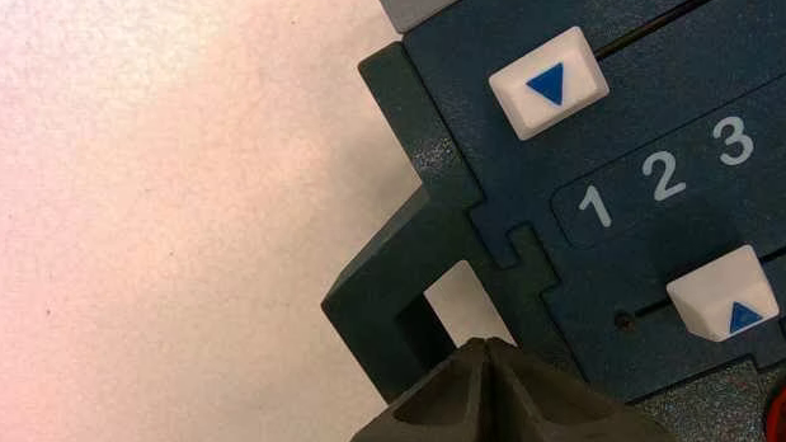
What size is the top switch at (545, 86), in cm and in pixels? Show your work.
Actual span ≈ 1.7 cm
Edge pixels: (504, 109), (594, 59)
Span in pixels = √((594 - 504)² + (109 - 59)²) = 103 px
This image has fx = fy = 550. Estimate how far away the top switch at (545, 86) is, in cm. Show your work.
Distance = focal length · actual span / span in pixels = 550 · 1.7 / 103 = 9.1 cm
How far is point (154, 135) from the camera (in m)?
0.205
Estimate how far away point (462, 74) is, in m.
0.104
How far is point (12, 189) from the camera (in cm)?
21.5
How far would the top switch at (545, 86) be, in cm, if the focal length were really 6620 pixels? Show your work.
Distance = focal length · actual span / span in pixels = 6620 · 1.7 / 103 = 109.3 cm
